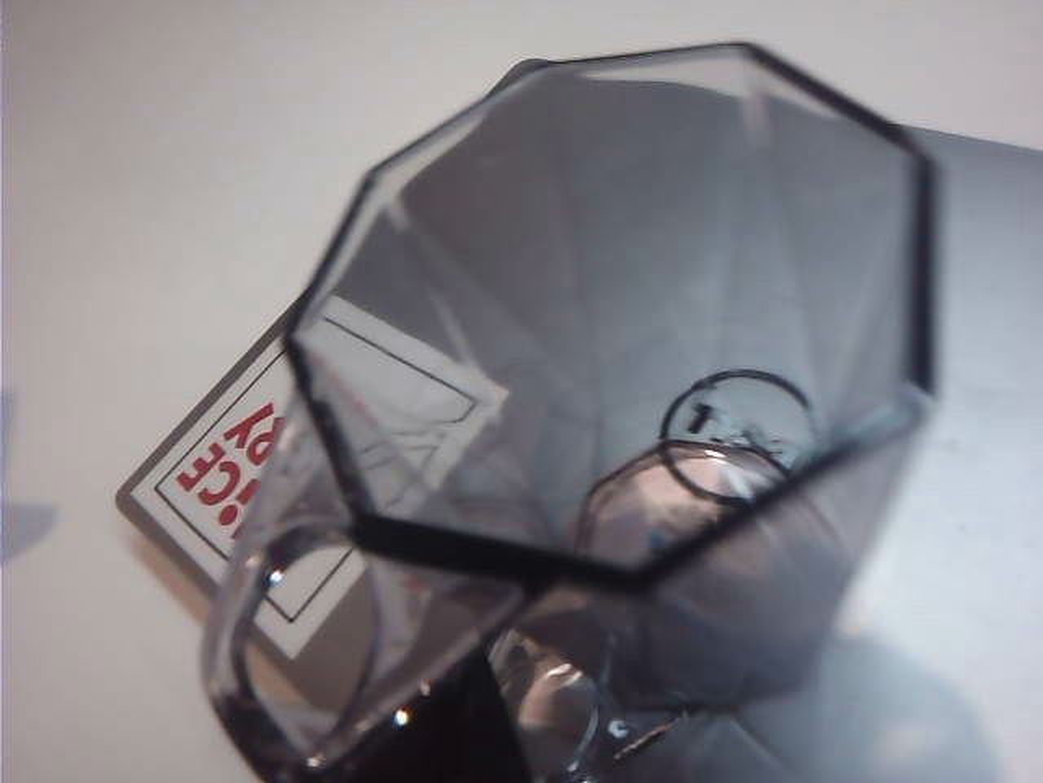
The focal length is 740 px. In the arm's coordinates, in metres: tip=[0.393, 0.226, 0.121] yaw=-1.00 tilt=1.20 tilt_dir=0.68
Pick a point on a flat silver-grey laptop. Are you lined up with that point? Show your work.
Flat silver-grey laptop: at (994, 294)
Spot straight below the gripper: (583, 776)
Error right in the image ≈ 0.107 m
Error up in the image ≈ 0.104 m
Image right, in the arm's axes = (cos(yaw), sin(yaw)) = (cos(-1.00), sin(-1.00)) = (0.540, -0.841)
Image up, in the arm's axes = (-sin(yaw), cos(yaw)) = (0.841, 0.540)
Move = error right * image right + error up * image up = 0.107 * (0.540, -0.841) + 0.104 * (0.841, 0.540) = (0.145, -0.034) m
Target = tip + move = (0.393, 0.226) + (0.145, -0.034) = (0.538, 0.192) m
Distance to move = sqrt(0.145^2 + (-0.034)^2) = 0.149 m
Lined up (within 0.02 m)? 0.149 >= 0.02, so no
